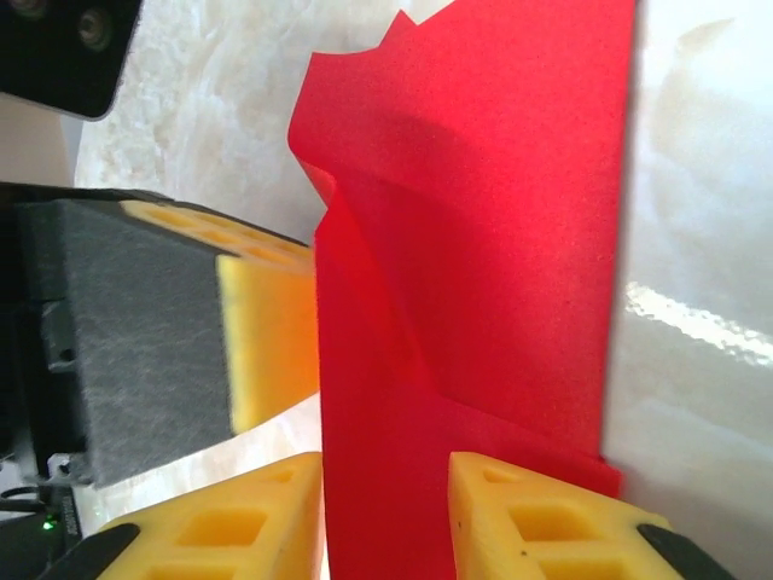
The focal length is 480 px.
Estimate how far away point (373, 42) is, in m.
0.142
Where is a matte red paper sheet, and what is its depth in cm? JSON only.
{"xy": [460, 145], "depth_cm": 11.1}
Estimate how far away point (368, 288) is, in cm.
11.1
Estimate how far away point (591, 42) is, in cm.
9.1
